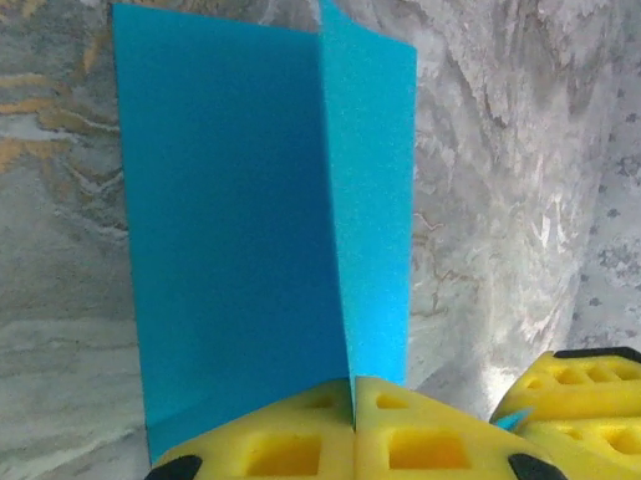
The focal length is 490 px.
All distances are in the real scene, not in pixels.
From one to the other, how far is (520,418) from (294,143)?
0.123 meters

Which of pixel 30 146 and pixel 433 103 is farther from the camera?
pixel 433 103

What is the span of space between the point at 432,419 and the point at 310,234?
0.155ft

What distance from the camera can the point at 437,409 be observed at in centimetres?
7.6

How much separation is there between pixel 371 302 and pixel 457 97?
0.086 meters

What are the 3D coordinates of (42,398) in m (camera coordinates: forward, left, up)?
(0.078, 0.043, -0.024)

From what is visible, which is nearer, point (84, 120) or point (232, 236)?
point (84, 120)

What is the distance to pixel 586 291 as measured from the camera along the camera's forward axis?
24.12 inches

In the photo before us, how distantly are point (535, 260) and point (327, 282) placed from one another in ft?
0.881

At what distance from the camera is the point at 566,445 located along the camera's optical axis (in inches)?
5.48

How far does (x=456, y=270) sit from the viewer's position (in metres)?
0.211

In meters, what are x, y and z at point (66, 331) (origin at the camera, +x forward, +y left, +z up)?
(0.078, 0.039, -0.014)

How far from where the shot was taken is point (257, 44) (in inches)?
3.53

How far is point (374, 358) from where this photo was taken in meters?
0.146

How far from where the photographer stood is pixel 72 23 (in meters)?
0.068

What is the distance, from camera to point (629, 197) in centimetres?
56.4

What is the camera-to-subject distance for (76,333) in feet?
0.261

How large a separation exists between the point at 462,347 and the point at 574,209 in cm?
25.1

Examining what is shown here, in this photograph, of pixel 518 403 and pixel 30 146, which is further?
pixel 518 403

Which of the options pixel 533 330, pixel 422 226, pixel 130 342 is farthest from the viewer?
pixel 533 330

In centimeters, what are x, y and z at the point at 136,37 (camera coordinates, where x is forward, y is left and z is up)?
(7.5, 2.8, 3.1)

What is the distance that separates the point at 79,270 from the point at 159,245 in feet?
0.044

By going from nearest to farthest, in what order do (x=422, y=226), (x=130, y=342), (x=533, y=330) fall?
(x=130, y=342)
(x=422, y=226)
(x=533, y=330)
